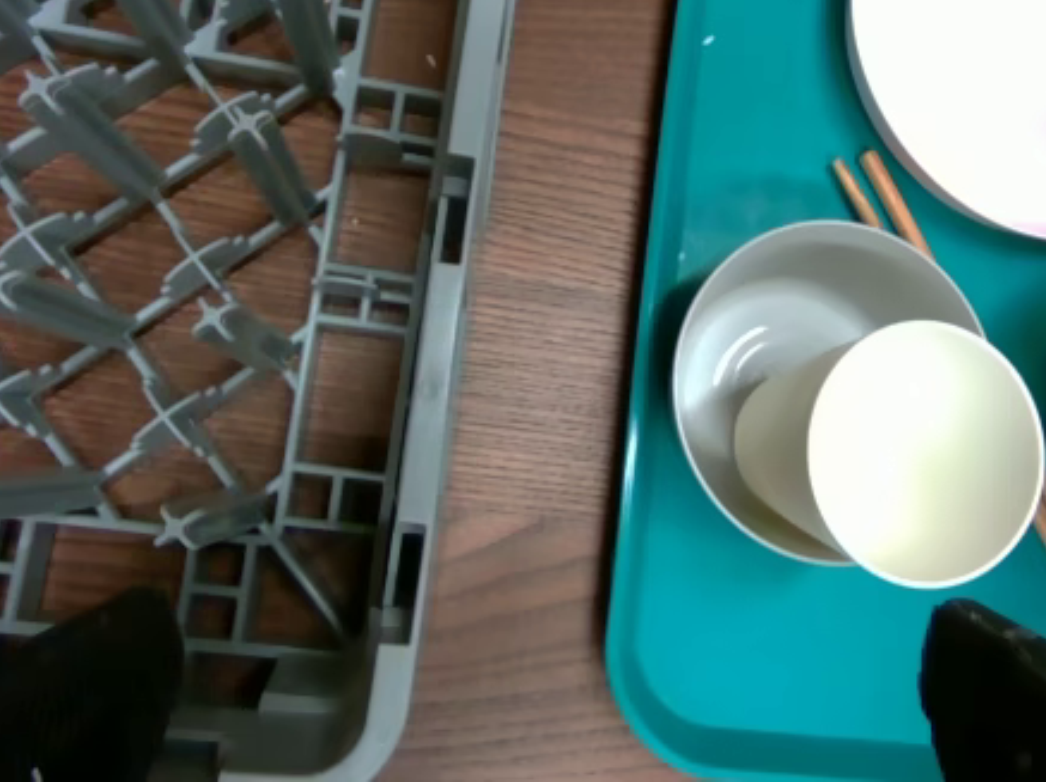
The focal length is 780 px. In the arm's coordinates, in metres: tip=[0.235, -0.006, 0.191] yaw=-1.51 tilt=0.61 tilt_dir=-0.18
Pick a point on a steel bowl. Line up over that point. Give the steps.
Steel bowl: pixel (731, 376)
Spot straight below the gripper: (463, 514)
Gap right in the image ≈ 0.103 m
Gap up in the image ≈ 0.054 m
Image right, in the arm's axes = (cos(yaw), sin(yaw)) = (cos(-1.51), sin(-1.51)) = (0.061, -0.998)
Image up, in the arm's axes = (-sin(yaw), cos(yaw)) = (0.998, 0.061)
Move = gap right * image right + gap up * image up = 0.103 * (0.061, -0.998) + 0.054 * (0.998, 0.061) = (0.060, -0.099) m
New position = tip + move = (0.235, -0.006) + (0.060, -0.099) = (0.295, -0.105) m
Distance to move = sqrt(0.060^2 + (-0.099)^2) = 0.116 m
Already lined up (within 0.02 m)? 0.116 >= 0.02, so no
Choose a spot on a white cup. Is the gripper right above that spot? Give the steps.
White cup: pixel (925, 453)
Spot straight below the gripper: (463, 514)
Gap right in the image ≈ 0.133 m
Gap up in the image ≈ 0.023 m
Image right, in the arm's axes = (cos(yaw), sin(yaw)) = (cos(-1.51), sin(-1.51)) = (0.061, -0.998)
Image up, in the arm's axes = (-sin(yaw), cos(yaw)) = (0.998, 0.061)
Move = gap right * image right + gap up * image up = 0.133 * (0.061, -0.998) + 0.023 * (0.998, 0.061) = (0.031, -0.131) m
New position = tip + move = (0.235, -0.006) + (0.031, -0.131) = (0.266, -0.137) m
Distance to move = sqrt(0.031^2 + (-0.131)^2) = 0.135 m
Lined up (within 0.02 m)? 0.135 >= 0.02, so no
